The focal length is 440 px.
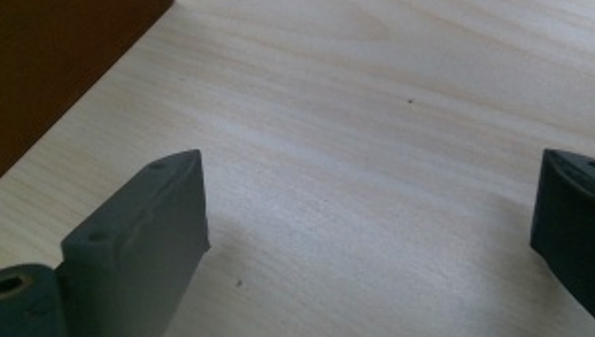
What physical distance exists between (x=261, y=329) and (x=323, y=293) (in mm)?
16

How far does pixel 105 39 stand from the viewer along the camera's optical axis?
0.429ft

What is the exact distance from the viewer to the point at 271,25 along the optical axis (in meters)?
0.140

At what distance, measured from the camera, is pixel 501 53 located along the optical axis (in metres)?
0.127

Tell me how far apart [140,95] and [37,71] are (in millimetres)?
26

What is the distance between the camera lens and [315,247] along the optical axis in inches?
4.24

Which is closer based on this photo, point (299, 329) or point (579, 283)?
point (579, 283)

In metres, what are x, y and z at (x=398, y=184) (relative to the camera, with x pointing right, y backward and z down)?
(0.026, -0.112, 0.004)

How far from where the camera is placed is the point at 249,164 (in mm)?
119

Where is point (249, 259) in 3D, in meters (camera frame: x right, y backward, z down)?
(-0.011, -0.108, 0.022)

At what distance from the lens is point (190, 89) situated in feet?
0.433

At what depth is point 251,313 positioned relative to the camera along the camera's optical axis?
0.103 meters

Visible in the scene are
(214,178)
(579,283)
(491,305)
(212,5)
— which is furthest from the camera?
(212,5)

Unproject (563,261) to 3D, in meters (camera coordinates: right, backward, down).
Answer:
(0.049, -0.078, 0.017)

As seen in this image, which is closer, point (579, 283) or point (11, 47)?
point (579, 283)

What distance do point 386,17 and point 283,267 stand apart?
0.085m

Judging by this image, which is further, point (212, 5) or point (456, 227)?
point (212, 5)

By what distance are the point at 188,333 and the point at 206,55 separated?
8.0 cm

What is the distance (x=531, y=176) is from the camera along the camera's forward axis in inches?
4.32

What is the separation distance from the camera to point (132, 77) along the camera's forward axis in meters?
0.136

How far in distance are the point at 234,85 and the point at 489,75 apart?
0.075 m

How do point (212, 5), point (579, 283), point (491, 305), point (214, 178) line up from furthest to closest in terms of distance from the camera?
point (212, 5) > point (214, 178) > point (491, 305) > point (579, 283)

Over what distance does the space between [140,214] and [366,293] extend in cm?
5.7
